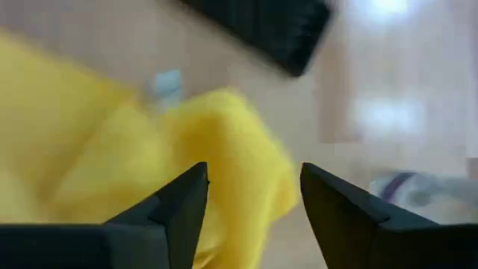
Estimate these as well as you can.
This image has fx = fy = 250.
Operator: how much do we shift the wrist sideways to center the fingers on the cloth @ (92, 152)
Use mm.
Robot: 107 to the left
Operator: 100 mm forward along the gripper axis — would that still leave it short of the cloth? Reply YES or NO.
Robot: NO.
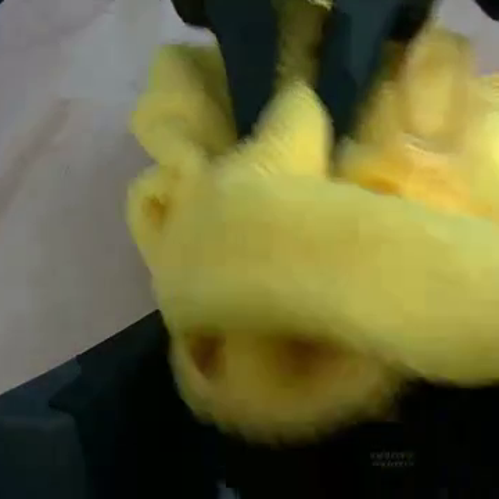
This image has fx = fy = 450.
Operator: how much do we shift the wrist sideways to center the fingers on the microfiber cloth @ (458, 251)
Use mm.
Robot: 12 to the right
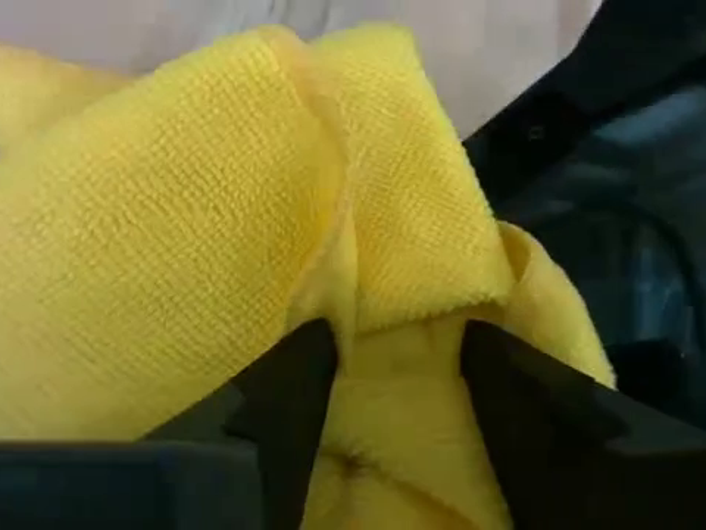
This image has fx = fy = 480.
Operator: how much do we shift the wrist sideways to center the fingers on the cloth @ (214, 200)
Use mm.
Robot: 39 to the left
